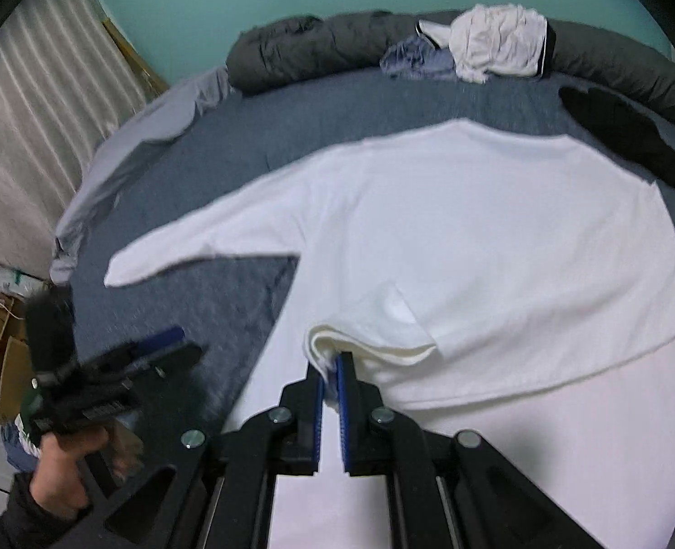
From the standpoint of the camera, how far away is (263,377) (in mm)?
231

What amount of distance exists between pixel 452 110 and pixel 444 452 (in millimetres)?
505

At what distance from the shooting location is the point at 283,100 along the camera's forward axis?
65.7cm

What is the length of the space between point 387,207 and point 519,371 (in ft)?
0.69

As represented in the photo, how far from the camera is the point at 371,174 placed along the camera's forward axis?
33.4 cm

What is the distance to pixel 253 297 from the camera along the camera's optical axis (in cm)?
29.2

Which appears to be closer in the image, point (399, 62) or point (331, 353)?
point (331, 353)

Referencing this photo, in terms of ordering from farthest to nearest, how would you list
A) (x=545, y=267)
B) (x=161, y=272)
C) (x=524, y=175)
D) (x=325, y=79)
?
1. (x=325, y=79)
2. (x=161, y=272)
3. (x=524, y=175)
4. (x=545, y=267)

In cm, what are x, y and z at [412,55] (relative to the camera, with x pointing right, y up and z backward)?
(19.0, 54.8, -52.1)

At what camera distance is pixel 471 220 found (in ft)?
0.83

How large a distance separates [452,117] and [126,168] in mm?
947

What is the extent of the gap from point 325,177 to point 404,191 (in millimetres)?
113

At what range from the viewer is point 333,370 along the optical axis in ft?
0.37

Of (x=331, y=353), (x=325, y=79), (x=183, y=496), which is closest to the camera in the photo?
(x=183, y=496)

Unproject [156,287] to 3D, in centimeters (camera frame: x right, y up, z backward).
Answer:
(-27.6, -1.6, -36.4)

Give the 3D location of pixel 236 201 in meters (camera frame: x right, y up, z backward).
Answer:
(-0.144, 0.107, -0.375)

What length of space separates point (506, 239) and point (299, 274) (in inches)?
8.15

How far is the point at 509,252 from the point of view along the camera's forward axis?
220 mm

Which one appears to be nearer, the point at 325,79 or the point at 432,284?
the point at 432,284

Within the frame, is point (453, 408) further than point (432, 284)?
No

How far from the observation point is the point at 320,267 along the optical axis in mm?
278

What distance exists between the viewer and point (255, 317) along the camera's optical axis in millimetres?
279

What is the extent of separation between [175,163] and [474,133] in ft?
2.46
